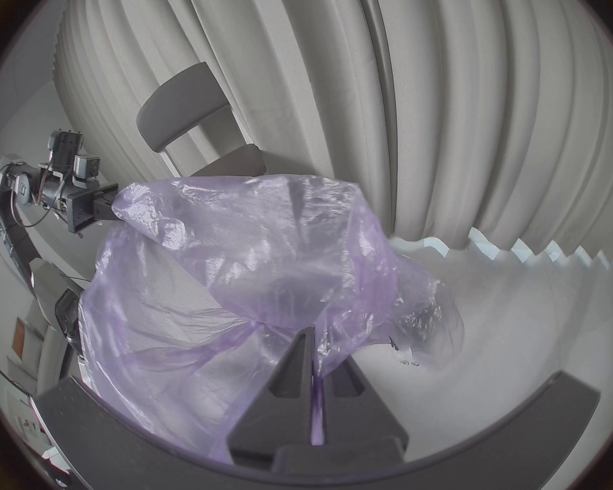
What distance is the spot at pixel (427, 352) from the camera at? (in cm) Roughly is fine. Roughly 38 cm from the viewpoint.
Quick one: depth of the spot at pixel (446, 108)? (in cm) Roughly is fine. Depth: 26 cm.
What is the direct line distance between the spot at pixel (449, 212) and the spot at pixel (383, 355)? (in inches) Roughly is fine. Estimated: 19 in.
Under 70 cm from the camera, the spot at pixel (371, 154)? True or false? true
